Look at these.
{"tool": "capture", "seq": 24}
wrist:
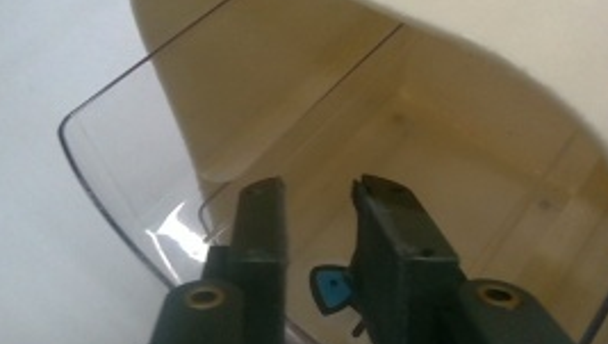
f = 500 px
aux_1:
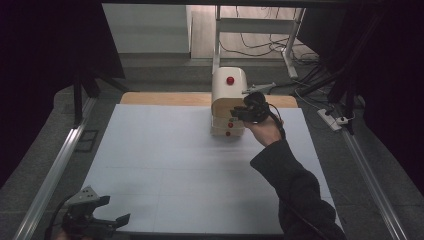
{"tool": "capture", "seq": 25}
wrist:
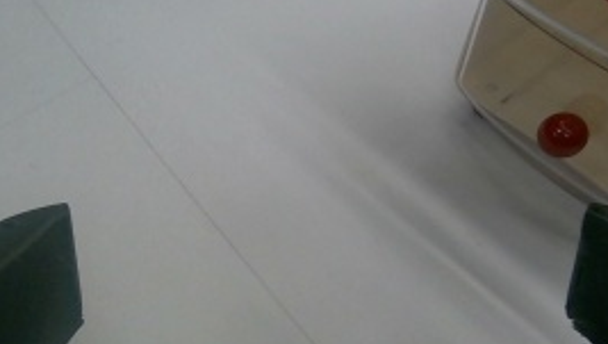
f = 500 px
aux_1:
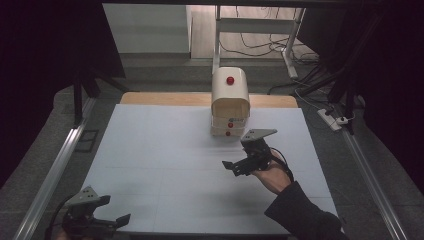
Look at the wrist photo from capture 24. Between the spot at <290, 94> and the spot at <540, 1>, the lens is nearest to the spot at <540, 1>.
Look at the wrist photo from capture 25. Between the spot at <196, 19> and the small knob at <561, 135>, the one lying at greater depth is the spot at <196, 19>.
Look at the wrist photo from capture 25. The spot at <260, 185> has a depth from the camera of 25 centimetres.
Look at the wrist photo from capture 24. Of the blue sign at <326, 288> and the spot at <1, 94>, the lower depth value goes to the blue sign at <326, 288>.
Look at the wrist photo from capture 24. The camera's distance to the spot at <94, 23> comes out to 39 centimetres.
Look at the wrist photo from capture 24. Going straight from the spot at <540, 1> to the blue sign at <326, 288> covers 10 centimetres.
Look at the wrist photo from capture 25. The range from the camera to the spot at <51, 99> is 29 centimetres.
